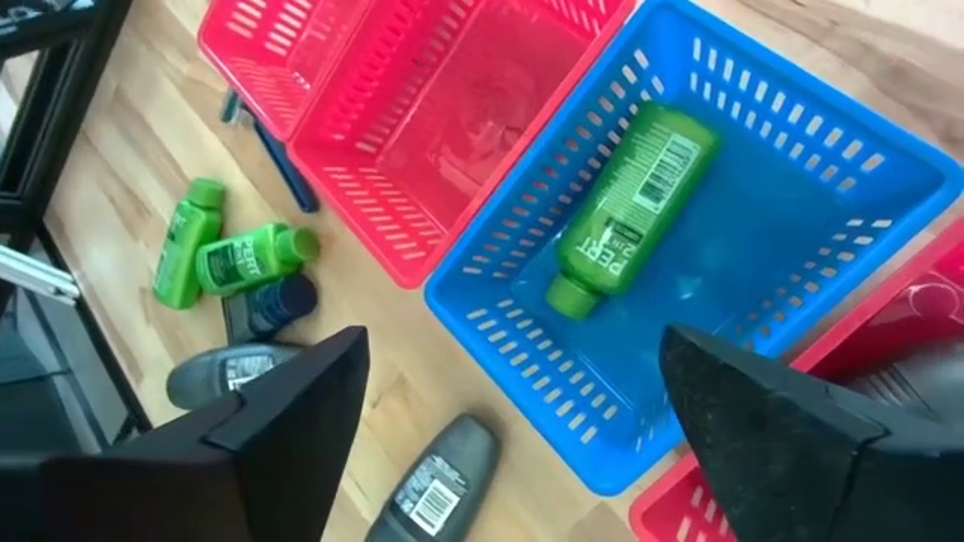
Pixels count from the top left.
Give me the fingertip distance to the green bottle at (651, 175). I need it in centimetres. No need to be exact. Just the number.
12
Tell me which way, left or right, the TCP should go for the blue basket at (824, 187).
right
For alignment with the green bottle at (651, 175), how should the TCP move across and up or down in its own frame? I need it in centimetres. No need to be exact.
right: 6, up: 2
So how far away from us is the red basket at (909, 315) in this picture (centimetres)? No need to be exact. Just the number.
18
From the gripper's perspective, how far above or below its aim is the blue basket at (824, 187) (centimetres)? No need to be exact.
up: 2
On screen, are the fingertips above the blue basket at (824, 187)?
no
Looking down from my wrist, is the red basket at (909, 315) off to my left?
no
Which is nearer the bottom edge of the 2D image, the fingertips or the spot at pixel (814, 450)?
the spot at pixel (814, 450)
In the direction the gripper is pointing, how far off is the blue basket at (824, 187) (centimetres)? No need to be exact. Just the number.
10
